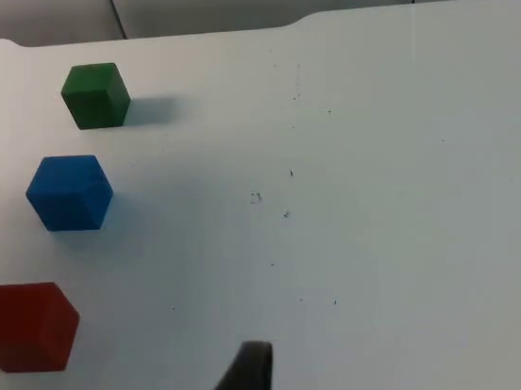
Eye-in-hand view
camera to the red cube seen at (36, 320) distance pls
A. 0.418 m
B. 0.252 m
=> A. 0.418 m
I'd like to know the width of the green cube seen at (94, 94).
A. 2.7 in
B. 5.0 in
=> A. 2.7 in
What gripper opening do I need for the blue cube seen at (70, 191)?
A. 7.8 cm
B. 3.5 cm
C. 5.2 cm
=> A. 7.8 cm
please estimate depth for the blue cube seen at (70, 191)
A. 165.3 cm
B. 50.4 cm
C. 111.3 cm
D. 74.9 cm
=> B. 50.4 cm
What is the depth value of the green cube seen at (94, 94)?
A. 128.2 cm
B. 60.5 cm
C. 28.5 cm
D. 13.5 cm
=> B. 60.5 cm
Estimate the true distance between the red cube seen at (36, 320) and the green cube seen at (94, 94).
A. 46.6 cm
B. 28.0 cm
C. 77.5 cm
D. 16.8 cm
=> B. 28.0 cm
